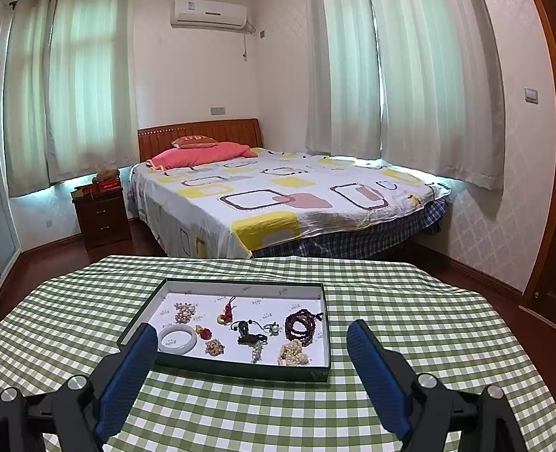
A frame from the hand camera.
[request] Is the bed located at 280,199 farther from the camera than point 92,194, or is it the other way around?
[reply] point 92,194
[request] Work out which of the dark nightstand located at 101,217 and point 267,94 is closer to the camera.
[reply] the dark nightstand located at 101,217
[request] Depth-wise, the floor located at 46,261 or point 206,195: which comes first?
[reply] point 206,195
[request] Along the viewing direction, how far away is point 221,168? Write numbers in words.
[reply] one hundred eighty-five centimetres
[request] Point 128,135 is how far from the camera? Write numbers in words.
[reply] two hundred seventeen centimetres
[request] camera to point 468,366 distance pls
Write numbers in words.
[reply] thirty-three centimetres
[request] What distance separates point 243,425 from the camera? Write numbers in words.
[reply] twenty-seven centimetres
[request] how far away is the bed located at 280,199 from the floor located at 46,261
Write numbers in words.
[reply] two hundred twenty-five centimetres
